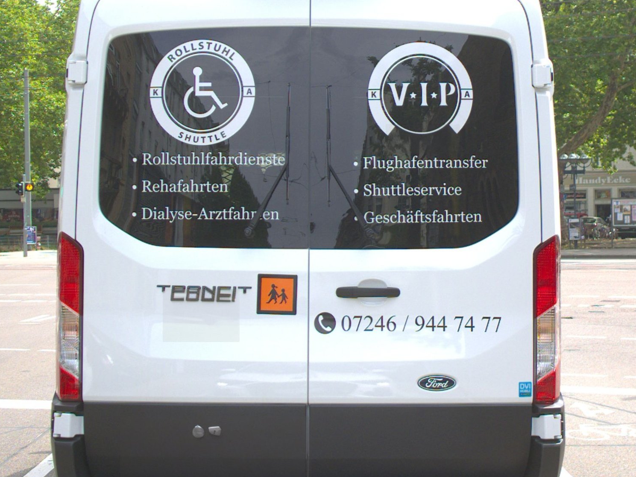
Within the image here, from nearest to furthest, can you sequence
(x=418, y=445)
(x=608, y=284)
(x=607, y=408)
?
(x=418, y=445) < (x=607, y=408) < (x=608, y=284)

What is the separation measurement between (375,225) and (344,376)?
0.56 meters

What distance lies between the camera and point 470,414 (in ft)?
17.3

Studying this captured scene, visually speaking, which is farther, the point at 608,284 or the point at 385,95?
the point at 608,284

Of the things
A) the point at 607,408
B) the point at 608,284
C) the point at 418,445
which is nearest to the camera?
the point at 418,445

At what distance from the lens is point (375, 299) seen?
209 inches

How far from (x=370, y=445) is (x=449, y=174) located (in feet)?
3.30

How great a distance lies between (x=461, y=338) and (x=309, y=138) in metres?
0.91

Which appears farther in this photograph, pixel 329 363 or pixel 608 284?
pixel 608 284

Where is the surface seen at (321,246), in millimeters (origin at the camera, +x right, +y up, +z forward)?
(13, -29, 5284)

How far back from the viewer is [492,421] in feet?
17.3

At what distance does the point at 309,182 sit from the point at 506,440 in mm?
1166

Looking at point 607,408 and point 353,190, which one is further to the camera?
point 607,408

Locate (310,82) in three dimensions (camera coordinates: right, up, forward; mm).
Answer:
(-28, 562, 5303)

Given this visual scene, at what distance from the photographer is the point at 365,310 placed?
521 cm

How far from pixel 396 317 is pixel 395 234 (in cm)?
30

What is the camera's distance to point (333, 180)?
5144 mm

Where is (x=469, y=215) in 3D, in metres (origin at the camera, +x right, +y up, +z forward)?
(0.57, 0.09, 5.50)

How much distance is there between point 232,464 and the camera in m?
5.36

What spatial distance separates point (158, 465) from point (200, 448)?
0.57ft

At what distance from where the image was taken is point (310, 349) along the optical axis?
5.29 m

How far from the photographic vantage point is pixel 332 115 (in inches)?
204

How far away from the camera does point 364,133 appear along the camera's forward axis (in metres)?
5.33
